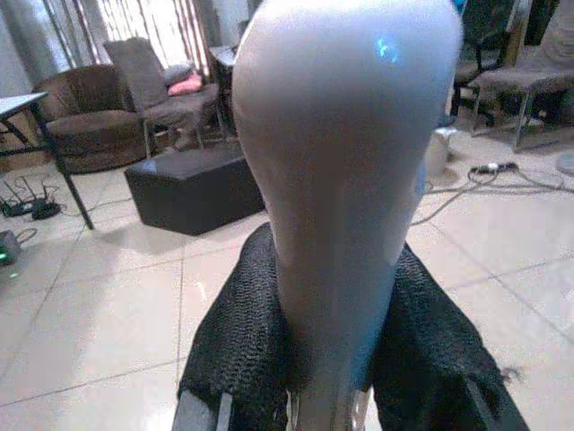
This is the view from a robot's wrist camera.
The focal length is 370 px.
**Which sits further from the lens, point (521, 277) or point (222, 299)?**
Farther: point (521, 277)

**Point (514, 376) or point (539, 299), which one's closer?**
Closer: point (514, 376)

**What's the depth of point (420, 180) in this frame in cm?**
6.9 cm or so.

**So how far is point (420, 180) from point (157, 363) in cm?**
Looks like 107.9 cm.

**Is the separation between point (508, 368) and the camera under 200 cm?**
yes

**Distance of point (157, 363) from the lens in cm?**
That's 99.4 cm.

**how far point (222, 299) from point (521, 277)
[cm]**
Just about 127.4 cm.

